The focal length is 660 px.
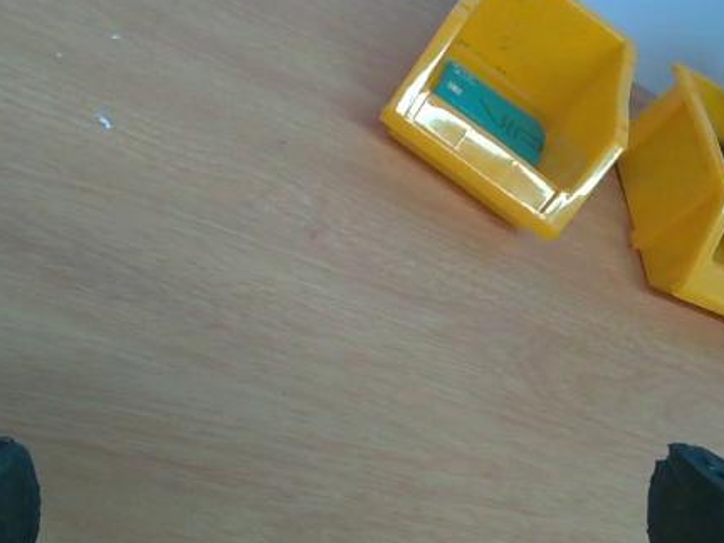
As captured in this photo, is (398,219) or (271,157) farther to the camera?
(398,219)

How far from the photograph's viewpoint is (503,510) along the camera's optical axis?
291mm

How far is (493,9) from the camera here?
46.4cm

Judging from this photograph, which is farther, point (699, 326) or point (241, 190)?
point (699, 326)

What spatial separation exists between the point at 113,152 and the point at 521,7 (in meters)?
0.31

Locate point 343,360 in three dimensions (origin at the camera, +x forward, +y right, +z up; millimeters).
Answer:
(292, -8, -39)

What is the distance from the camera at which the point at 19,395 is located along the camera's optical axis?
0.22 m

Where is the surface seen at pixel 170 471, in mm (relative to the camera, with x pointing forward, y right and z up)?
(230, -67, -70)

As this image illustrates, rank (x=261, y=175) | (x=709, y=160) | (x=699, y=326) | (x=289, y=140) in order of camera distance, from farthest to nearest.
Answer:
(x=699, y=326), (x=709, y=160), (x=289, y=140), (x=261, y=175)

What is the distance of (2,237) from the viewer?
0.24m

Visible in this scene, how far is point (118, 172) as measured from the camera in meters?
0.29

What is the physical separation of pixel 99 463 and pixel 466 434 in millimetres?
159

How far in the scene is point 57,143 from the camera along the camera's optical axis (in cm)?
27.8

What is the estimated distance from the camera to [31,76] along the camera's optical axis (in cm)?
29.0

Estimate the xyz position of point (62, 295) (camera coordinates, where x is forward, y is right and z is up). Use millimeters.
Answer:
(244, -113, -9)

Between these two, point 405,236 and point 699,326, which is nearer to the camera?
point 405,236

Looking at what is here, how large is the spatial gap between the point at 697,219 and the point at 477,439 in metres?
0.22

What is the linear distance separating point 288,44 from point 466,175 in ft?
0.45

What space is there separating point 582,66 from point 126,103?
1.054 ft

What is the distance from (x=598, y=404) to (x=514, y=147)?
0.18m

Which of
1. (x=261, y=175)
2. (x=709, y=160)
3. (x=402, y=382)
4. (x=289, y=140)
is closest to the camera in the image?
(x=402, y=382)

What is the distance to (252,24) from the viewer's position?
0.39 metres

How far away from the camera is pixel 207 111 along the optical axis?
1.091 ft
